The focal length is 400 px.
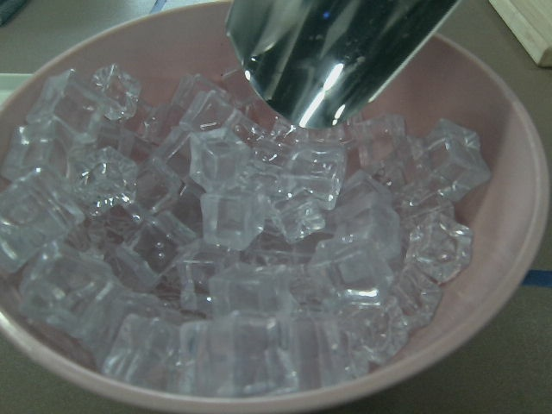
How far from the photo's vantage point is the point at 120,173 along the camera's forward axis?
6.91 inches

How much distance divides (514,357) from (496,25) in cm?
32.9

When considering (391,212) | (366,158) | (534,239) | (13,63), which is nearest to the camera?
(534,239)

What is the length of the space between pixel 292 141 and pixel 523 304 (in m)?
0.146

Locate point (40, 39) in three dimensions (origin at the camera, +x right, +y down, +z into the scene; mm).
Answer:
(-231, -167, 391)

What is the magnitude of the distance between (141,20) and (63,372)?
18.4 centimetres

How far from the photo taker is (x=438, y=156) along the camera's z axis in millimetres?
169

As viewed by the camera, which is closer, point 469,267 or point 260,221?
point 469,267

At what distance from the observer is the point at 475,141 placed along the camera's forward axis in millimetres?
166

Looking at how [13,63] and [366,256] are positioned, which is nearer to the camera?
[366,256]

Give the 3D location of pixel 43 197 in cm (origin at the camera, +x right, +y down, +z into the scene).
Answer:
(-7.9, -0.4, 13.6)

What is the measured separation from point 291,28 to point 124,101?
3.81 inches

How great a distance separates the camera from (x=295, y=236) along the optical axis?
172 mm

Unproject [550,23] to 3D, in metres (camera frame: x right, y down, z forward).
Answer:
(0.240, -0.162, 0.347)

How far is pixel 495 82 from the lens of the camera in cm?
15.9

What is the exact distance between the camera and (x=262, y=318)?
0.118 m

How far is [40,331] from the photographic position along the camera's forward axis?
0.354 feet

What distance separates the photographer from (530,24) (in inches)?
13.78

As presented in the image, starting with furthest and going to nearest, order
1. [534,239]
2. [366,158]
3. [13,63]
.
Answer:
[13,63] > [366,158] > [534,239]

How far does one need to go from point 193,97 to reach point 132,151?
47 mm

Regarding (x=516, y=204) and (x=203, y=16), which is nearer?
(x=516, y=204)

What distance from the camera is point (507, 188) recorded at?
149mm

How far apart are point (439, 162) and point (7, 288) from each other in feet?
0.530
